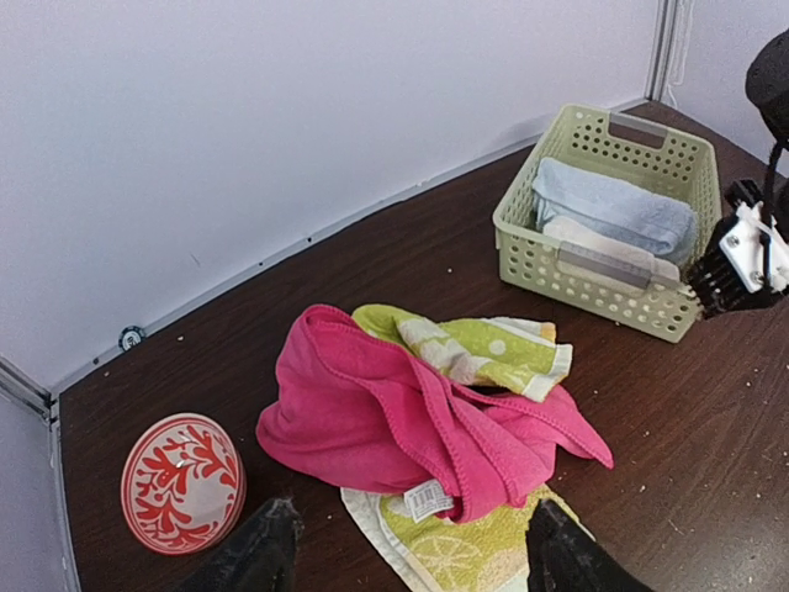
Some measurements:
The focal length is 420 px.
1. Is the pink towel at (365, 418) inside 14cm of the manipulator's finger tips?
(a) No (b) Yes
(a) No
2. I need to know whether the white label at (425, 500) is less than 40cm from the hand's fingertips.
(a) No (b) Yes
(b) Yes
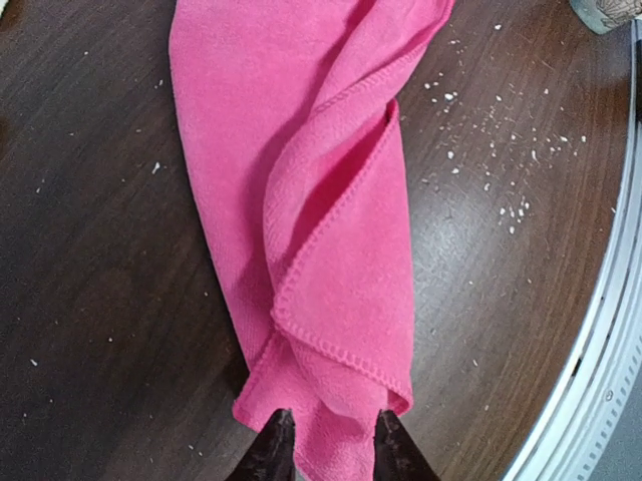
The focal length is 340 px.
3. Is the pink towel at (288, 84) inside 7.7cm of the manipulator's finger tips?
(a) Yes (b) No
(b) No
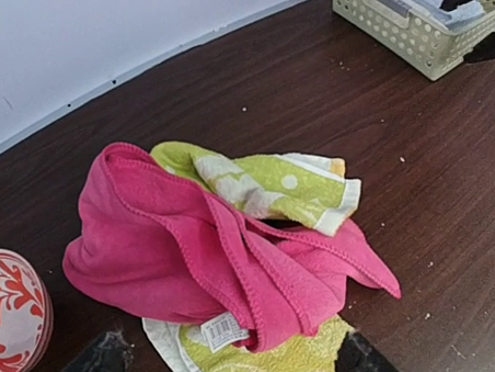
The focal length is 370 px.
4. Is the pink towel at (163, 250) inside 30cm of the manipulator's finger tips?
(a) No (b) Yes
(b) Yes
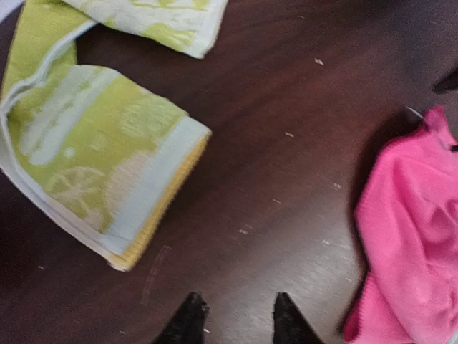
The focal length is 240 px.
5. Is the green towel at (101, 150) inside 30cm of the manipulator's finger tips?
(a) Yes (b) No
(a) Yes
